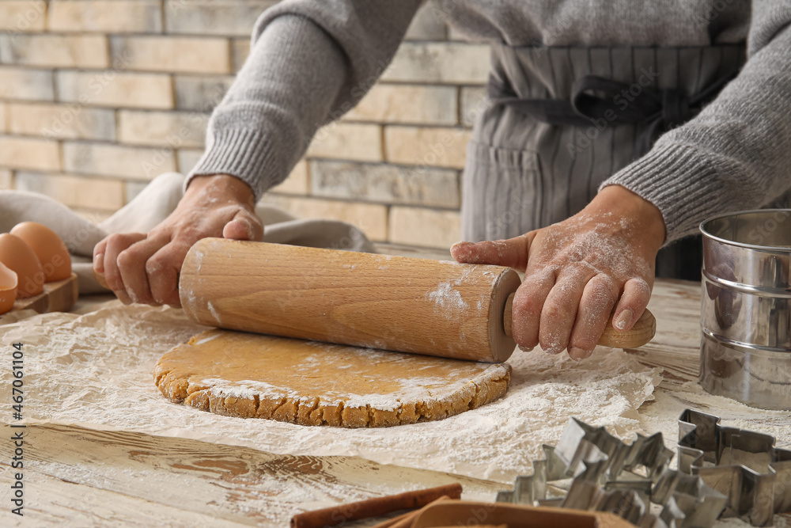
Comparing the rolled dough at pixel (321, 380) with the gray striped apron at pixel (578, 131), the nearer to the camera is the rolled dough.
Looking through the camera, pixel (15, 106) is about 1857 mm away.
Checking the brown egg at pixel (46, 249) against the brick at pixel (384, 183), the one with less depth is the brown egg.
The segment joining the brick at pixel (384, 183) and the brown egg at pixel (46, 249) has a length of 715 mm.
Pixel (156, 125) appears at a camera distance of 1731 mm.
